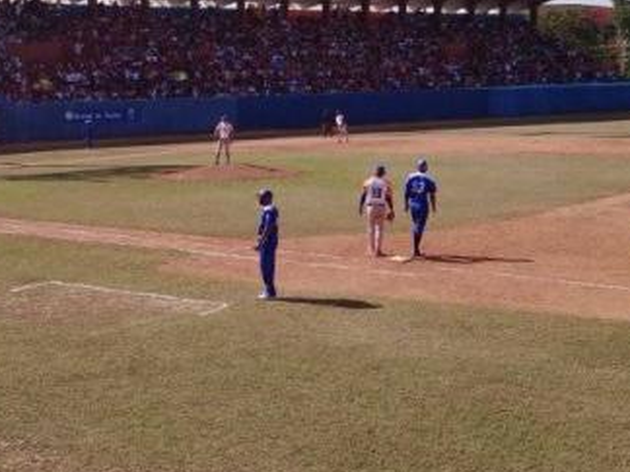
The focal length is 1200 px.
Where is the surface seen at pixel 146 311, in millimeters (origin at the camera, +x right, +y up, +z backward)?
(-2444, -1100, -17312)

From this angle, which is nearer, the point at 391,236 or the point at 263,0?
the point at 391,236

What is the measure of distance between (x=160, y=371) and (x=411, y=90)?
2297 inches

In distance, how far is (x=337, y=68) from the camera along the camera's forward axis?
2872 inches

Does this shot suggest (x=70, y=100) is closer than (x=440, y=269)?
No

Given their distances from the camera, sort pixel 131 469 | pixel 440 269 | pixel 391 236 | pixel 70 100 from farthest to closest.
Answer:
pixel 70 100
pixel 391 236
pixel 440 269
pixel 131 469

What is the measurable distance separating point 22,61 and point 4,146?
8.49 metres

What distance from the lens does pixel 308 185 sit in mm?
36018

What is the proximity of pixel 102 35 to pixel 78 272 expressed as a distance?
47.2 m

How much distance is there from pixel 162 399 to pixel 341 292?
6.70 metres

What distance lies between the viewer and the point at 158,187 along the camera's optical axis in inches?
1394

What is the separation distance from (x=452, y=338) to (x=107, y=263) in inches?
324

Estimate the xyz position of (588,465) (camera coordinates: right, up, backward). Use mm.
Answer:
(2416, -2038, -10773)

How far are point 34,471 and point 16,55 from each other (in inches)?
2087

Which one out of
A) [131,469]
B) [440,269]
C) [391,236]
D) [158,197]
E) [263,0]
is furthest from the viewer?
[263,0]

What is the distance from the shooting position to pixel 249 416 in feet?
39.9

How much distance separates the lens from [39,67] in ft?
201

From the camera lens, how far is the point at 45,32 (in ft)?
209

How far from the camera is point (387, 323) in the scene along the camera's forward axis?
16635 mm

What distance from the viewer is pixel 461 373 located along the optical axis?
1390 centimetres

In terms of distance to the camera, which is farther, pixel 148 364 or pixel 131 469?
pixel 148 364

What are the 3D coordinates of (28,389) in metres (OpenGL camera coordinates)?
(-3.19, -1.70, -13.11)

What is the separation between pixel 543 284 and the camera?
20.0 meters
